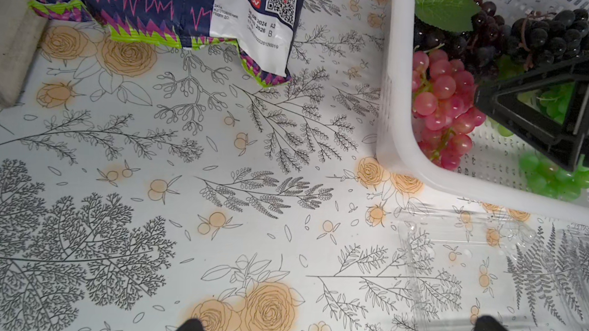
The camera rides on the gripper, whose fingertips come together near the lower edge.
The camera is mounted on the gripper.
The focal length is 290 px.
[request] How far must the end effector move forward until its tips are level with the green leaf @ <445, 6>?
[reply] 24.8 cm in the pointing direction.
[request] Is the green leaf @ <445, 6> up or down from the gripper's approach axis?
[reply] Move the gripper up.
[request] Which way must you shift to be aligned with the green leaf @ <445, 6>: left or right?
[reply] The green leaf @ <445, 6>? right.
